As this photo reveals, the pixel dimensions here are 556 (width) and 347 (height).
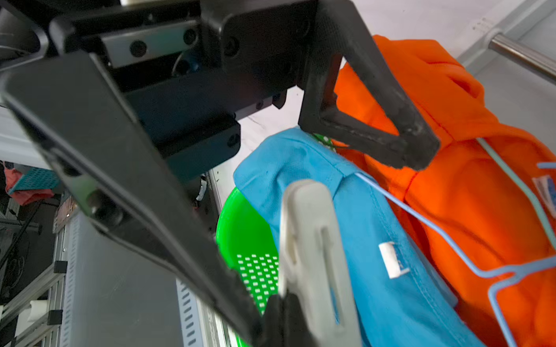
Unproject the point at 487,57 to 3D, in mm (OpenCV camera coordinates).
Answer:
(225, -117, 275)

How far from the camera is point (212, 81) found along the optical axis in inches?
4.31

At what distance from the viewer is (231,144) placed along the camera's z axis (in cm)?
13.0

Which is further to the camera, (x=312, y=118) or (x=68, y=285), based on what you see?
(x=68, y=285)

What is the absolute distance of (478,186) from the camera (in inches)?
7.39

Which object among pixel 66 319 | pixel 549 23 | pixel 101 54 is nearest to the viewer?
pixel 101 54

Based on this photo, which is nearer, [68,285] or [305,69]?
[305,69]

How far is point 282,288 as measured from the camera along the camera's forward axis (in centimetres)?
9.1

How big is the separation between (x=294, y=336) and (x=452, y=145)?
18.6 cm

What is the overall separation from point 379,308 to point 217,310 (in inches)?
7.48

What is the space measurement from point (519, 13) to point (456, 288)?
0.270 meters

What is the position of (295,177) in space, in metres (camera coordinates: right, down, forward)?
(0.019, 0.003, 0.282)

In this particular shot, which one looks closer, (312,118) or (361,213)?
(312,118)

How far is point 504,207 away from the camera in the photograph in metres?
0.180

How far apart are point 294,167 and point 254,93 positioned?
0.159 metres

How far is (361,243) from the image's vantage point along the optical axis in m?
0.236

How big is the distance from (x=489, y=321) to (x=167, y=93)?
0.796ft

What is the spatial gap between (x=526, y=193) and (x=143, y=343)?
564 millimetres

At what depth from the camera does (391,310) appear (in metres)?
0.209

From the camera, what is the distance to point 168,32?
0.092m

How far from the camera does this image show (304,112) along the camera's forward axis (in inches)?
5.89

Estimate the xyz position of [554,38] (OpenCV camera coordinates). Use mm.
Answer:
(298, -136, 275)

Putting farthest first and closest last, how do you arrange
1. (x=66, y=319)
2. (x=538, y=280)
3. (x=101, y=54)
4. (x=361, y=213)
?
1. (x=66, y=319)
2. (x=361, y=213)
3. (x=538, y=280)
4. (x=101, y=54)
